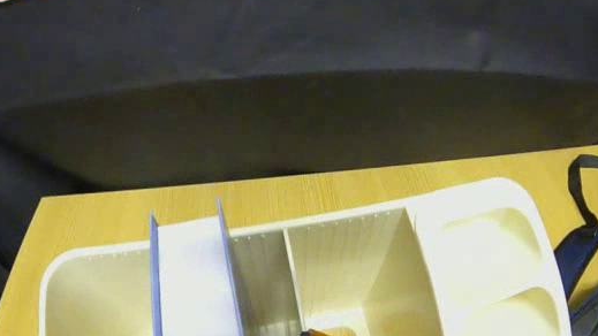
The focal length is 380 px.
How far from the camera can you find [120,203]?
1.531 ft

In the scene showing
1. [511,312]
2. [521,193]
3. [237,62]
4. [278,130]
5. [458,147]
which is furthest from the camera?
[458,147]

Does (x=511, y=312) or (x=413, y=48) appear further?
(x=413, y=48)

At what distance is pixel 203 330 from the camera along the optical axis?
0.372 ft

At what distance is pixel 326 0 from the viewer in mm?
329

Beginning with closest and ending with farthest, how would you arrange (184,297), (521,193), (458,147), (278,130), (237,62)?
(184,297)
(521,193)
(237,62)
(278,130)
(458,147)

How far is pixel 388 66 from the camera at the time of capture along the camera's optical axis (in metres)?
0.382

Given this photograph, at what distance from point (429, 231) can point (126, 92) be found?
0.338m

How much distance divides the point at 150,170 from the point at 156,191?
4.2cm

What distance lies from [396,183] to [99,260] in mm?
386

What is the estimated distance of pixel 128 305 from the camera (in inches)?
9.34

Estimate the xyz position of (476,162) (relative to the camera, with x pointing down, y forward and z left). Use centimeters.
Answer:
(-1.2, 51.2, -27.4)

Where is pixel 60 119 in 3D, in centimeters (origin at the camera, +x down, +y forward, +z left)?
(-7.3, 37.1, 28.5)

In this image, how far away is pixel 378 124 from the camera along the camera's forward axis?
44.2cm

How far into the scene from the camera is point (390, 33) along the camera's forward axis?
1.173 feet

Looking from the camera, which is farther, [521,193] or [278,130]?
[278,130]

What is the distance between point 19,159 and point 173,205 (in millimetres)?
255

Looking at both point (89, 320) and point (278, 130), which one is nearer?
point (89, 320)

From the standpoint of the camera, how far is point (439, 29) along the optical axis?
354mm

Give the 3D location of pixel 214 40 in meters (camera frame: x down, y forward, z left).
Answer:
(-0.148, 0.344, 0.079)

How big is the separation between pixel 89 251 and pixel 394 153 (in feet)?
1.303

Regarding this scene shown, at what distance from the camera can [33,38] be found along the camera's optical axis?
11.55 inches

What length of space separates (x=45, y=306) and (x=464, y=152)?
52.7 centimetres
